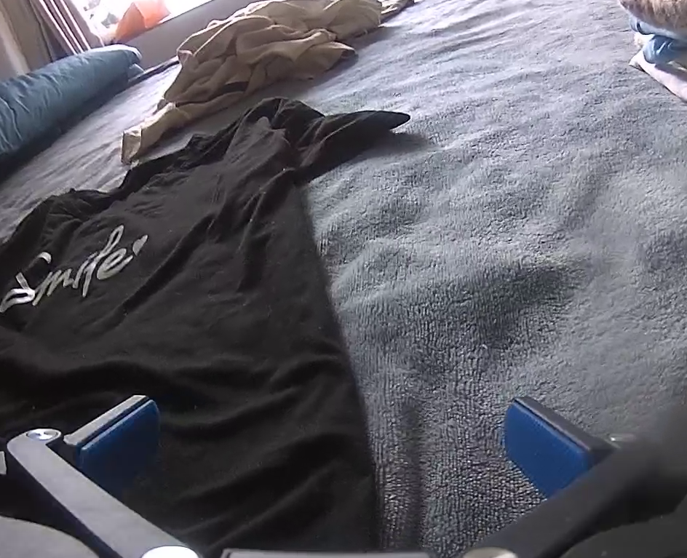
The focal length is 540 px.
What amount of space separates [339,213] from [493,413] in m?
0.176

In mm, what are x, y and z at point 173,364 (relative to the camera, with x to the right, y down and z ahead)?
(-85, 43, 258)

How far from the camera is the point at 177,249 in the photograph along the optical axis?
361 mm

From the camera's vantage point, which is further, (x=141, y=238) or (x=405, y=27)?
(x=405, y=27)

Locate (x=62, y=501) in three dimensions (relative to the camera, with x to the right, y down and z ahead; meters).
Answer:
(-0.040, 0.032, 0.065)

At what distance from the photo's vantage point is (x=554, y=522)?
0.065m

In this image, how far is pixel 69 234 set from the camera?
51.6cm

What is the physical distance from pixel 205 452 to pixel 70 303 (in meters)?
0.230

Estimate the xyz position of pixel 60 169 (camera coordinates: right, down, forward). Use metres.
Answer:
(-0.523, -0.202, 0.884)

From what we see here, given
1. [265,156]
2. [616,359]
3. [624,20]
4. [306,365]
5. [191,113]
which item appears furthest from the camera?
[191,113]

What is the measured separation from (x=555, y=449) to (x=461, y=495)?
65 millimetres

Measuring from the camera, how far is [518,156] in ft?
0.999

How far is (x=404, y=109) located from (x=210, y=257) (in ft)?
0.690

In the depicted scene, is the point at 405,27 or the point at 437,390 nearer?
the point at 437,390

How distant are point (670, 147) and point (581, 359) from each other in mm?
159

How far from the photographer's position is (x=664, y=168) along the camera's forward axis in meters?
0.239

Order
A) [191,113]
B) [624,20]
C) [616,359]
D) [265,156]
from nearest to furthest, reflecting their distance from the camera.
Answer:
[616,359] → [265,156] → [624,20] → [191,113]

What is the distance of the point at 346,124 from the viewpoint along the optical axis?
0.396 metres

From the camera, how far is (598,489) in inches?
2.77

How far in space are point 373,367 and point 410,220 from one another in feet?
0.349

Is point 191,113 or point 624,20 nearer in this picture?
point 624,20

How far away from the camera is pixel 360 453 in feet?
0.588

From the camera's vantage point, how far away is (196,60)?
70.5 centimetres
